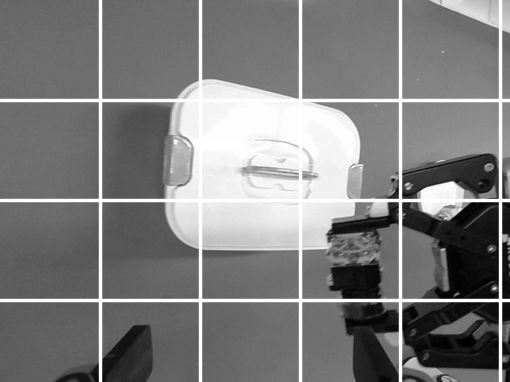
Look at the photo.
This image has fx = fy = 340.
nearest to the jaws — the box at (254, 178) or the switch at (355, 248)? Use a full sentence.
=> The hand is nearer to either the box at (254, 178) or the switch at (355, 248), and that one is the switch.
